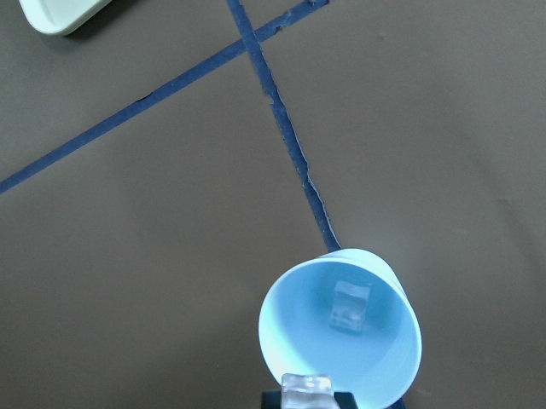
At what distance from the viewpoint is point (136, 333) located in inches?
12.70

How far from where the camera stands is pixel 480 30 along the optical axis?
23.1cm

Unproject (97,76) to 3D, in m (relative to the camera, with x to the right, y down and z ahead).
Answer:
(-0.142, -0.102, 0.317)

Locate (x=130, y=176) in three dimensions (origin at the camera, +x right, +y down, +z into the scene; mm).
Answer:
(-115, -21, 314)

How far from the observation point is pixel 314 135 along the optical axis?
0.266 meters

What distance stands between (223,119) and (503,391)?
253 millimetres

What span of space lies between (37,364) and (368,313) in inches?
12.13

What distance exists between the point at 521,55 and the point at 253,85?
6.48 inches

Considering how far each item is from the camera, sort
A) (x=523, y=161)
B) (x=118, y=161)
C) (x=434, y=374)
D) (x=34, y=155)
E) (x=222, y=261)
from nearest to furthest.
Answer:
(x=523, y=161) < (x=434, y=374) < (x=222, y=261) < (x=118, y=161) < (x=34, y=155)

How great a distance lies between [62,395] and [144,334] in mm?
112

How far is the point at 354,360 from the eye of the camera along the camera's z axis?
0.733ft

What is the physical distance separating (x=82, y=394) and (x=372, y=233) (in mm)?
290

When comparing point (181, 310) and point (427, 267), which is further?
point (181, 310)

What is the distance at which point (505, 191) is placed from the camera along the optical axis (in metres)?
0.233

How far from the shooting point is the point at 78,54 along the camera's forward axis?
32.1 cm

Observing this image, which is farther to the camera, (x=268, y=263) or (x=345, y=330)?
(x=268, y=263)

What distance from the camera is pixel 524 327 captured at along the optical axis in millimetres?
234

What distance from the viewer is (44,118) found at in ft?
1.106

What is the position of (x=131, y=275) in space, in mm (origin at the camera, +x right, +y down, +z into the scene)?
(-116, 59, 321)

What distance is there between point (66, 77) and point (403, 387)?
1.090 feet

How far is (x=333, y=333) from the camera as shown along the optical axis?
24.5 centimetres

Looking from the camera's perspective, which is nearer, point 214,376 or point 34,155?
point 214,376

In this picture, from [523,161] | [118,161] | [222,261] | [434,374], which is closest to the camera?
[523,161]
